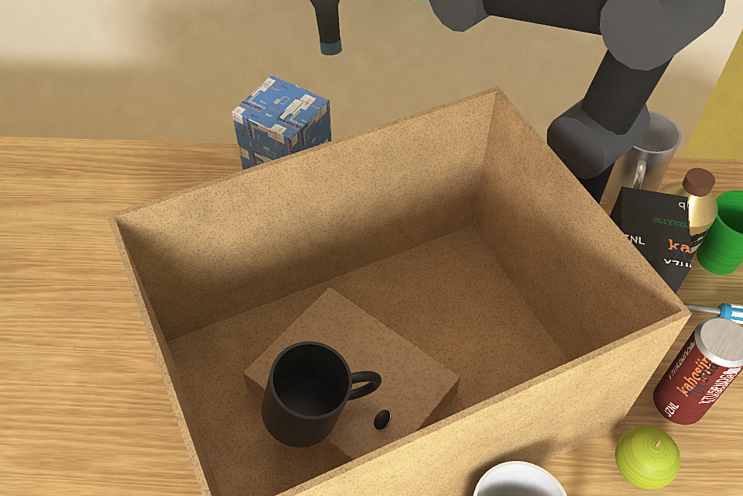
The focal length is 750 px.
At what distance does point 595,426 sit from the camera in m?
0.74

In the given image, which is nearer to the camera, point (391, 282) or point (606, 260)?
point (606, 260)

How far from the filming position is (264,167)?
2.290 ft

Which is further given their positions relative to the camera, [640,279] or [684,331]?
[684,331]

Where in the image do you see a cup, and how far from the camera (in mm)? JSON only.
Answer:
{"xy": [722, 239], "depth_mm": 848}

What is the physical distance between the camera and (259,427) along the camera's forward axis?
2.540 ft

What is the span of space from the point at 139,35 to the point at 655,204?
0.90 m

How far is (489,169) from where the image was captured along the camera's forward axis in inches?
32.96

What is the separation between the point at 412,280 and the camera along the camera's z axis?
0.89 metres

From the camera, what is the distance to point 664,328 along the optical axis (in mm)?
603

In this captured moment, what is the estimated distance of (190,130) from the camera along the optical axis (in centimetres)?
143.4

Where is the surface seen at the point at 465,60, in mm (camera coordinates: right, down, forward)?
(159, -318, 1277)

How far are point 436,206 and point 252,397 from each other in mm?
296

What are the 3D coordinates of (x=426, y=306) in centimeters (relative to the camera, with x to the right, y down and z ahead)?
(6.3, 6.7, 86.4)

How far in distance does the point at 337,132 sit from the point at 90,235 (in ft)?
1.99

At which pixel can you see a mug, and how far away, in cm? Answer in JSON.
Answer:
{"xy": [310, 393], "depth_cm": 74.2}

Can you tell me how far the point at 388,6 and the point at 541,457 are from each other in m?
0.76

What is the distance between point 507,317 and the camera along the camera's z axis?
85.6 cm

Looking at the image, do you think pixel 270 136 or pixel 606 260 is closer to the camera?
pixel 606 260
